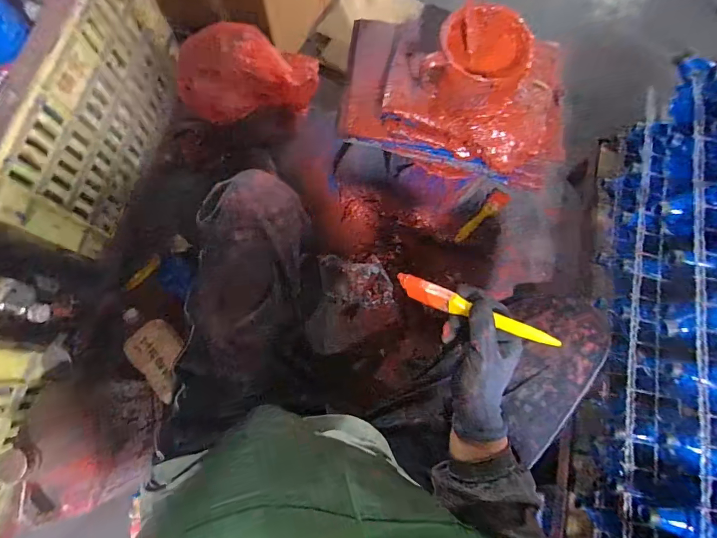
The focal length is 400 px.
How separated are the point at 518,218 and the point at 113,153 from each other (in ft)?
3.04

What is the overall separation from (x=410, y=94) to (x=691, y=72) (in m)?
0.40

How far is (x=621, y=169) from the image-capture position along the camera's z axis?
0.75 meters

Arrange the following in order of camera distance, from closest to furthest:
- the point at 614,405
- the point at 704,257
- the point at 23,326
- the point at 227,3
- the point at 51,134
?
the point at 704,257 → the point at 51,134 → the point at 614,405 → the point at 23,326 → the point at 227,3

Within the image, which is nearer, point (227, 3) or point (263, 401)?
point (263, 401)

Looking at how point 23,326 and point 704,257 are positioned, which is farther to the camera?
point 23,326

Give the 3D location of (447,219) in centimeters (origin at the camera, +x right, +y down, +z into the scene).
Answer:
(20.0, -11.2, 90.1)

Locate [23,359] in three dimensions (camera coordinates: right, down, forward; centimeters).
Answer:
(-57.3, 15.5, 68.2)

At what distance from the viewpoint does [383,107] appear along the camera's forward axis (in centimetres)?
69.8

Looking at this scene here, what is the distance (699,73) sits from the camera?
0.56m

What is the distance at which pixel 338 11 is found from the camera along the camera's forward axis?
3.458 feet

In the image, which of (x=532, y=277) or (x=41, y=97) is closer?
(x=41, y=97)

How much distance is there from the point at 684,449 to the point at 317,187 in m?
0.85

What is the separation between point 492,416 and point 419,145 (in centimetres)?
46.2

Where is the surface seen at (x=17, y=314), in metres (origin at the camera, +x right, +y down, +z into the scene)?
(-0.627, 0.084, 0.733)

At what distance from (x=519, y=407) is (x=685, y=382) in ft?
0.84

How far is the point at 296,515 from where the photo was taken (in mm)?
278

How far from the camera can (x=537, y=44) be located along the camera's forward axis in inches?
29.29

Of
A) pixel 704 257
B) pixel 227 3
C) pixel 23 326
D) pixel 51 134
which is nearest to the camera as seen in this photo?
pixel 704 257

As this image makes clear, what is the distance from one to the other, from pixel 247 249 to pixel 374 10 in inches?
33.97

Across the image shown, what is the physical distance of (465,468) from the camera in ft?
1.47

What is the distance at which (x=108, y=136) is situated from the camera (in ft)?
2.38

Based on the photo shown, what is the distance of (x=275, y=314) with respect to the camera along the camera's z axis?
50.0 centimetres
